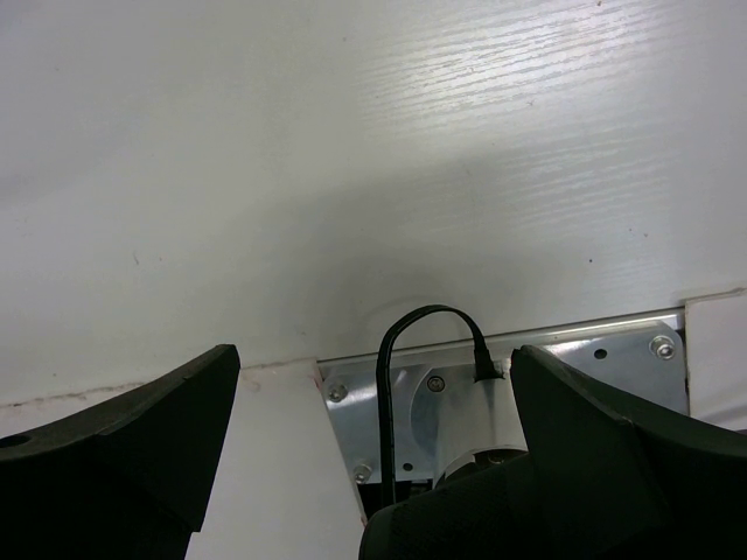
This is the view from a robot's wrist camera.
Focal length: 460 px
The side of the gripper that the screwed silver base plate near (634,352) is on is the right.
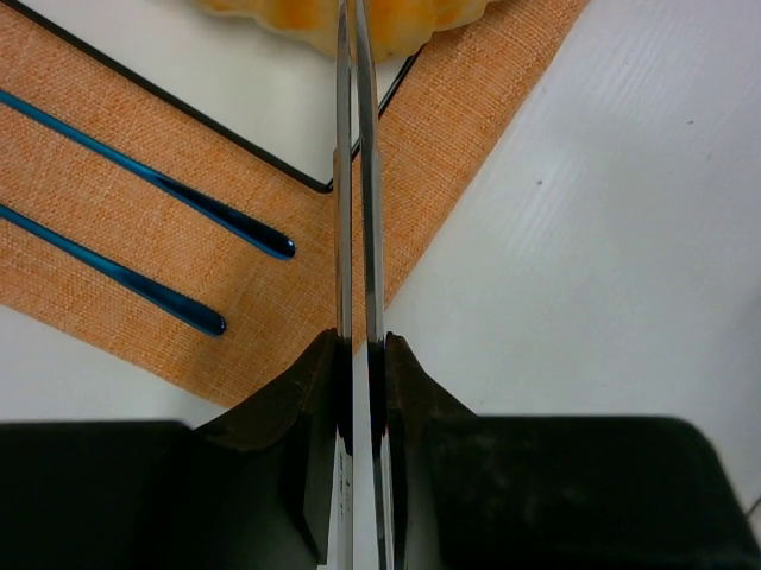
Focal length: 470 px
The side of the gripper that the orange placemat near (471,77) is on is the right.
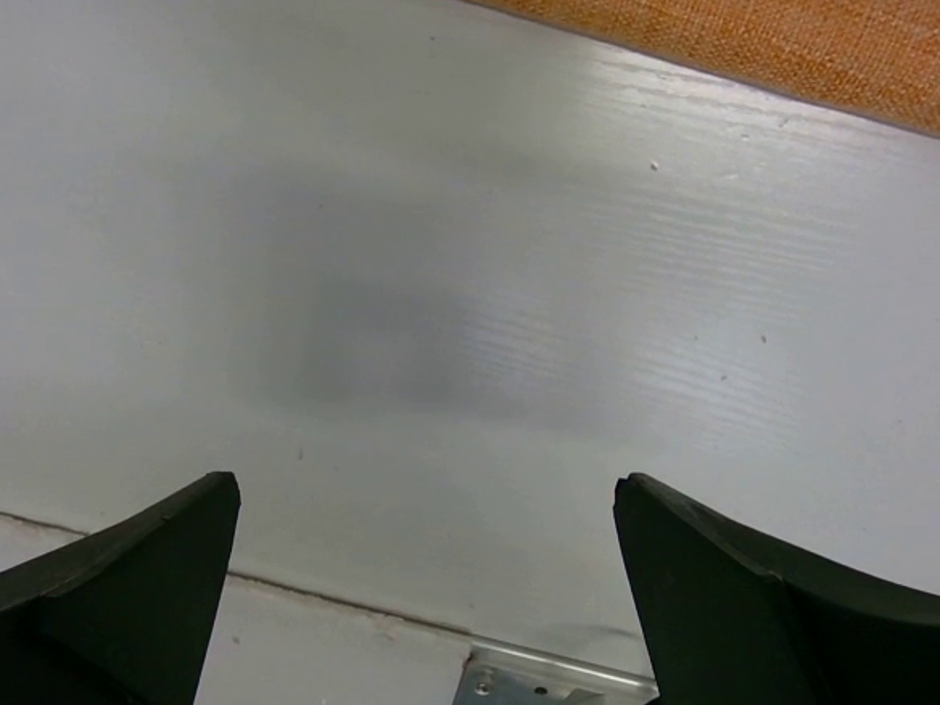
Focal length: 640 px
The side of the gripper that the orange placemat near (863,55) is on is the right.
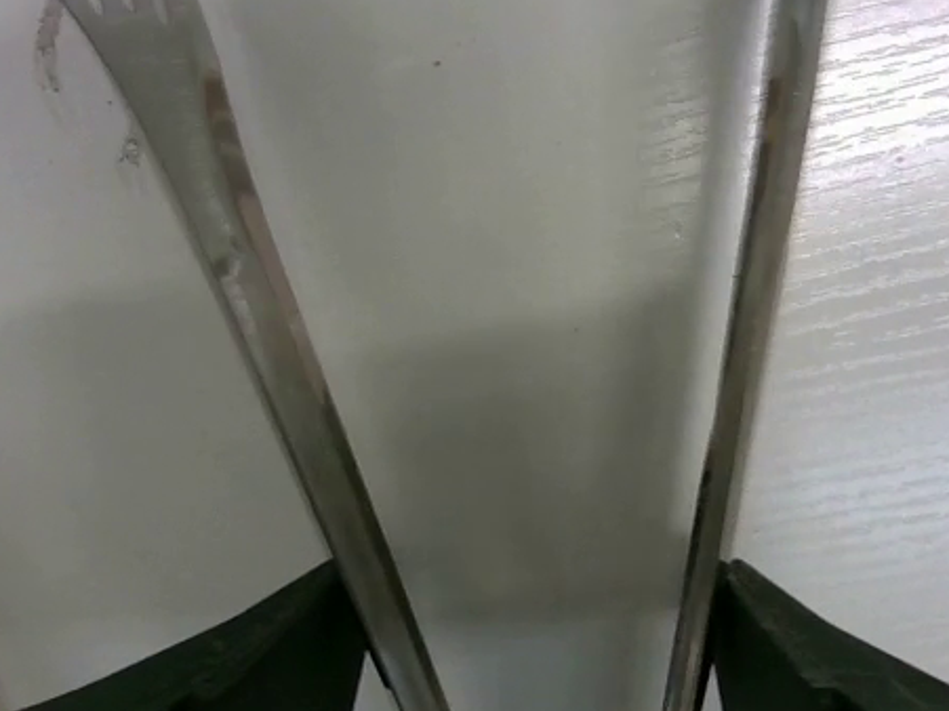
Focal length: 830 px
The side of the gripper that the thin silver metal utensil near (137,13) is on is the left.
